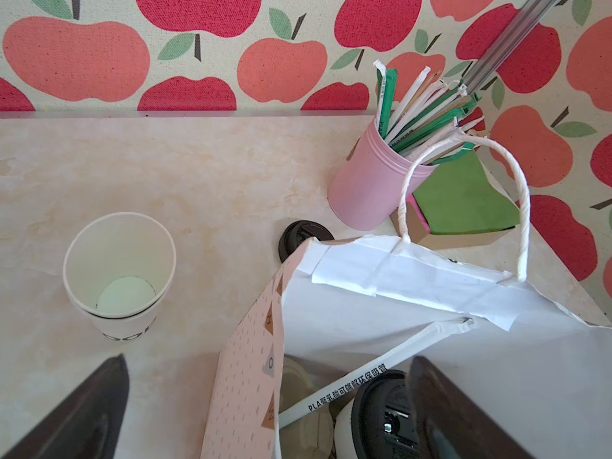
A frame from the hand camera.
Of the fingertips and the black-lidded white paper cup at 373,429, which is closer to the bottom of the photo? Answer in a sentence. The black-lidded white paper cup at 373,429 is closer to the bottom edge than the fingertips.
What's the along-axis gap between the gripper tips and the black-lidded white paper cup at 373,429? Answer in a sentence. The approach depth from the fingertips to the black-lidded white paper cup at 373,429 is about 8.1cm.
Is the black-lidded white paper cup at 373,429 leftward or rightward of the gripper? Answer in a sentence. Relative to my fingers, the black-lidded white paper cup at 373,429 is on my right.
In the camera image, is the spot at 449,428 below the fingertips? Yes.
